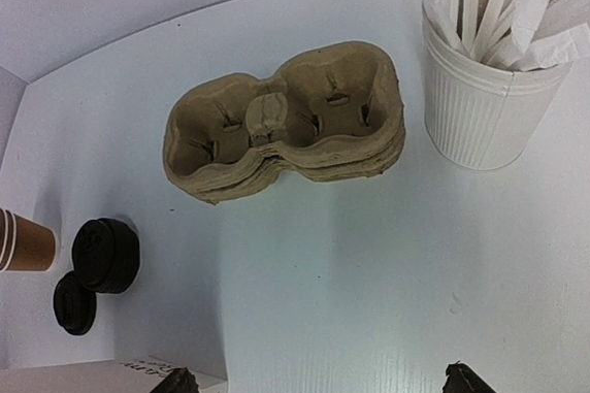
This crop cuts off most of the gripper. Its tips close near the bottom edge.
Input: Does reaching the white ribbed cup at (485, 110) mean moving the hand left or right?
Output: right
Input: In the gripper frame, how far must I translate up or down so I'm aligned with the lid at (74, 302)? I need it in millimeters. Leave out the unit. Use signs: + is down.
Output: 187
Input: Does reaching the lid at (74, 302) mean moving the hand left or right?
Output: left
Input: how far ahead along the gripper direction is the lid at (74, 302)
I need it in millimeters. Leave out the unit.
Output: 225
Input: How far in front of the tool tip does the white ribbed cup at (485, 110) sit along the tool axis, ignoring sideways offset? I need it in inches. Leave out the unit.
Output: 6.1
